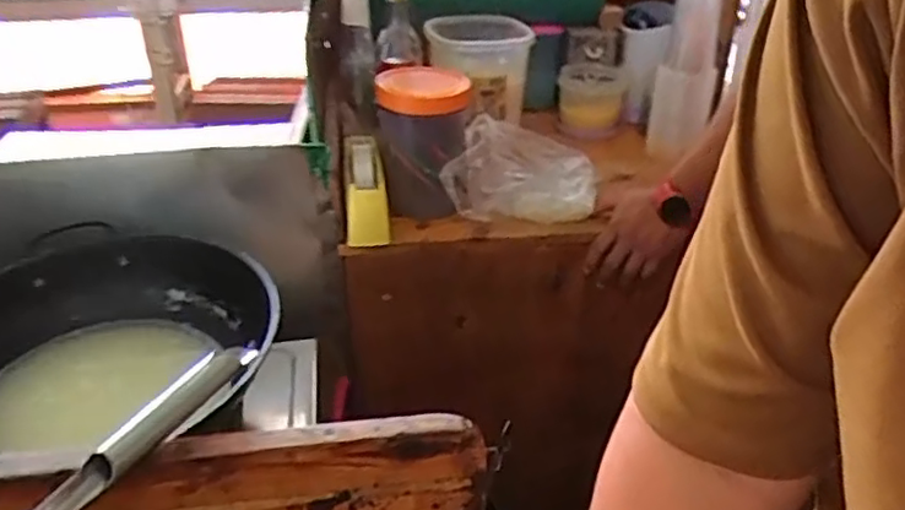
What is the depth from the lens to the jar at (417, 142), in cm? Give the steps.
Edges: (423, 65), (423, 219)
Actual span across the view ~ 21.3 cm
Span in the image = 219 - 65 = 154 px
Focal length ~ 740 px
Distance = focal length * actual span / span in the image = 740 * 21.3 / 154 = 102.4 cm
